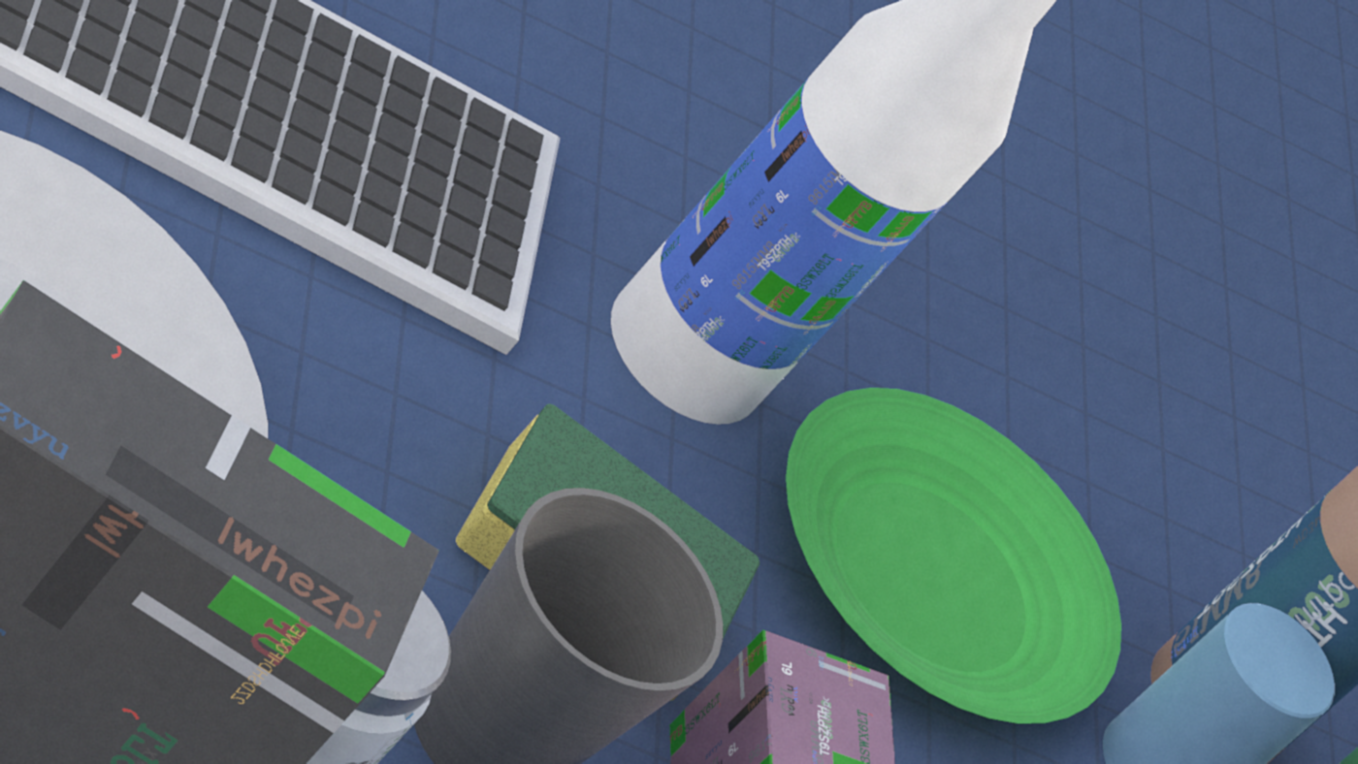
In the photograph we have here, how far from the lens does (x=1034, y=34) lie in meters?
2.320

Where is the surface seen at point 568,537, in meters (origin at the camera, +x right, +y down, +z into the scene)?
(-0.042, 0.059, 1.801)

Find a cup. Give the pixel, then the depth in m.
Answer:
(600, 609), 1.821 m

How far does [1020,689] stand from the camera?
199.9 centimetres

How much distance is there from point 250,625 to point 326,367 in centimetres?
40.6

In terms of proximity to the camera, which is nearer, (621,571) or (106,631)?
(106,631)

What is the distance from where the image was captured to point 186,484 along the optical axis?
1.508 m

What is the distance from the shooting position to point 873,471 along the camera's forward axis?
2.041 meters

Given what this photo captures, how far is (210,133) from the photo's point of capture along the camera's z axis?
1923 mm

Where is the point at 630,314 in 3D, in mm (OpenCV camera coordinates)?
(-20, -28, 2002)

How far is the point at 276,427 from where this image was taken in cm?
186.7

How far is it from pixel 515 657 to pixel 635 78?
0.449 meters

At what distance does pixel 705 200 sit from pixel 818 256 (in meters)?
0.066

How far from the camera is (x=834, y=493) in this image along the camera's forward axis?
2.016 meters

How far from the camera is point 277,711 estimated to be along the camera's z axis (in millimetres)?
1527

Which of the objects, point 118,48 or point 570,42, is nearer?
point 118,48

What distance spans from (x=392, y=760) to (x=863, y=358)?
0.388m

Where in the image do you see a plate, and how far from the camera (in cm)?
(953, 556), 204.0 cm

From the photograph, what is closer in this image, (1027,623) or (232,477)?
(232,477)
